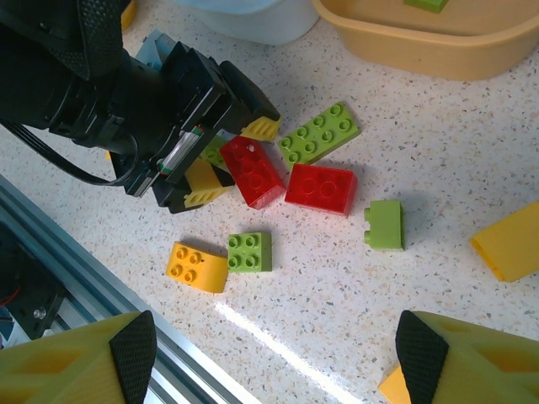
If this photo were flipped top-to-bottom, would the red brick at (320, 188) appear to the right or left of the yellow brick at (197, 267)?
Right.
After mirroring the image left-to-right, which would appear higher, the yellow brick at (197, 267) or the red brick at (320, 188)?
The red brick.
If the red brick at (320, 188) were pushed toward the right edge of the photo, would it get horizontally farther from the yellow brick at (197, 267)?
Yes.
